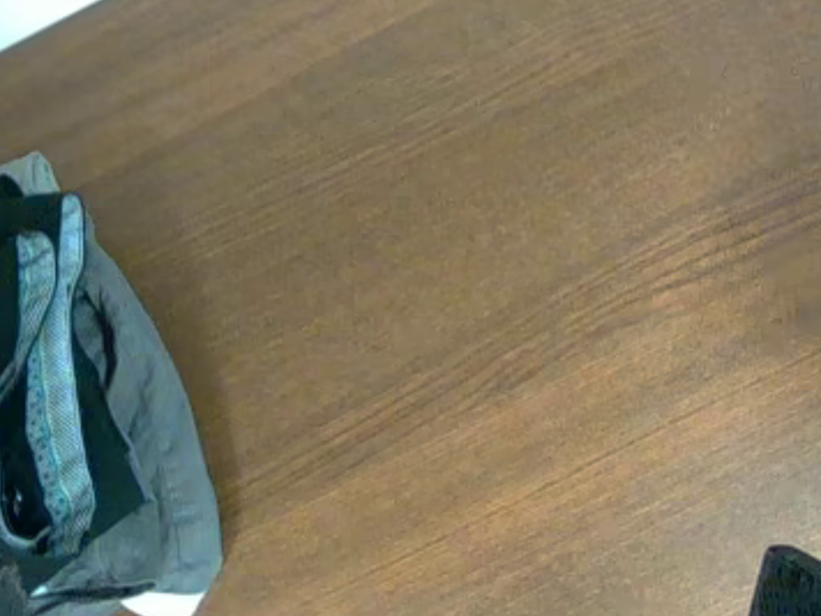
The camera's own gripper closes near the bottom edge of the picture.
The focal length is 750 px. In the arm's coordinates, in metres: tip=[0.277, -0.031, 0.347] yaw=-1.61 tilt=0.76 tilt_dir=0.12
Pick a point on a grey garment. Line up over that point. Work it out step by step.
Grey garment: pixel (157, 485)
Going straight down, the gripper lands at: (488, 562)
Offset right in the picture ≈ -0.189 m
Offset up in the picture ≈ 0.042 m
Picture right, in the arm's axes = (cos(yaw), sin(yaw)) = (cos(-1.61), sin(-1.61)) = (-0.039, -0.999)
Picture up, in the arm's axes = (-sin(yaw), cos(yaw)) = (0.999, -0.039)
Move = offset right · picture right + offset up · picture up = -0.189 · (-0.039, -0.999) + 0.042 · (0.999, -0.039) = (0.049, 0.187) m
Target = tip + move = (0.277, -0.031) + (0.049, 0.187) = (0.326, 0.156) m
Length of the move = √(0.049² + 0.187²) = 0.193 m
Already lined up (within 0.02 m)? 0.193 ≥ 0.02, so no
